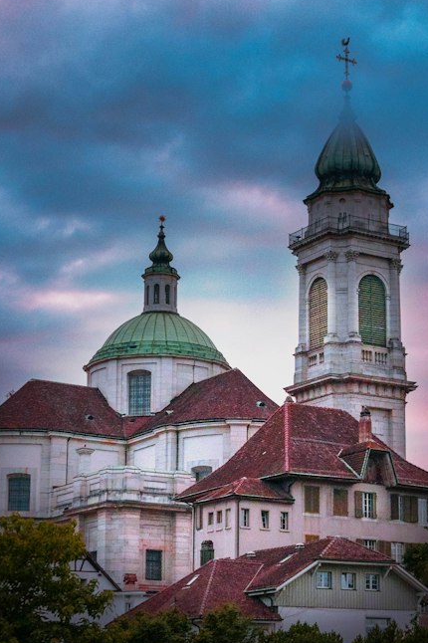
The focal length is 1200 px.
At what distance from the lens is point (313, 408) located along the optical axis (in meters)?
61.5

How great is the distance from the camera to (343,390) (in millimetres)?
75812

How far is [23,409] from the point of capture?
78.0 meters

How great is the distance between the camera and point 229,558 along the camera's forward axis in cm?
4930

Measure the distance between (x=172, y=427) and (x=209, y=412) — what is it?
245 cm

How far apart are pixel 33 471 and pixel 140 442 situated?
7004mm

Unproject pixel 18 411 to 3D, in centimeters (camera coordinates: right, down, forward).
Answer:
(-1252, 585, 7777)

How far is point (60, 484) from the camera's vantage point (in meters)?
75.9

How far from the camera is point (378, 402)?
75.9 meters

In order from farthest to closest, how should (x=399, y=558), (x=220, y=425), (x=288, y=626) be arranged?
(x=220, y=425)
(x=399, y=558)
(x=288, y=626)

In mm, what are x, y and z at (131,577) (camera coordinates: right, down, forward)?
(-4398, 13690, 63577)

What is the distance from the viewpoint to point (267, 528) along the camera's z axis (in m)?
55.1

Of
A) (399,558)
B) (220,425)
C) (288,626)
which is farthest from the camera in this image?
(220,425)

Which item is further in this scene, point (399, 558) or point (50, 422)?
point (50, 422)

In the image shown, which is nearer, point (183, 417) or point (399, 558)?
point (399, 558)

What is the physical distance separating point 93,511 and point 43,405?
1239 centimetres

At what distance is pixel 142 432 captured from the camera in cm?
7756

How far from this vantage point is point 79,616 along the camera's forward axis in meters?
45.0

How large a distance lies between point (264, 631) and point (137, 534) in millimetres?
25578

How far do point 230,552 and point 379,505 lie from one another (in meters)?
7.54

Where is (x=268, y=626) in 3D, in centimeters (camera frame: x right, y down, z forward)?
(195, 1108, 4286)

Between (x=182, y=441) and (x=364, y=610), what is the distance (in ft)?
97.8

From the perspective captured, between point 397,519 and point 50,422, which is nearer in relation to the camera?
point 397,519
